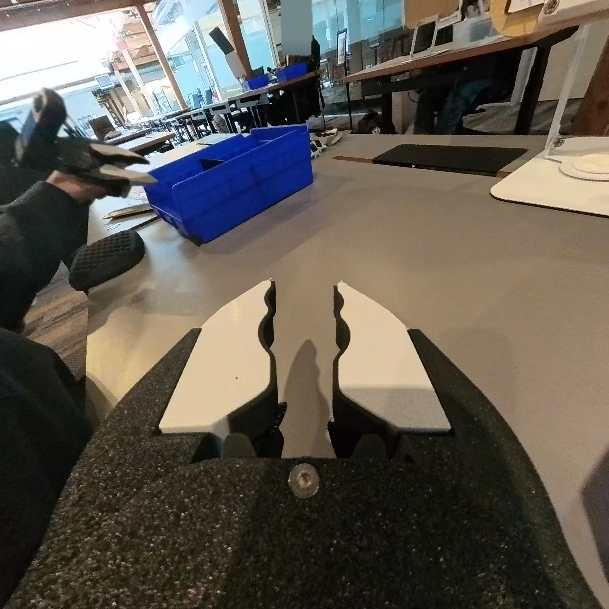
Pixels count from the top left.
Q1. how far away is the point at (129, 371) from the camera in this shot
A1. 0.264m

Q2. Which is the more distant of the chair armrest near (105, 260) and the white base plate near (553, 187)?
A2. the chair armrest

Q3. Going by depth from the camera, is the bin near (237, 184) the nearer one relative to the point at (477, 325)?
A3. no

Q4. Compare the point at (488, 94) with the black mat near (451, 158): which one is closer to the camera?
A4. the black mat near (451, 158)

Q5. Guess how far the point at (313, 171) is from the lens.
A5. 0.598m

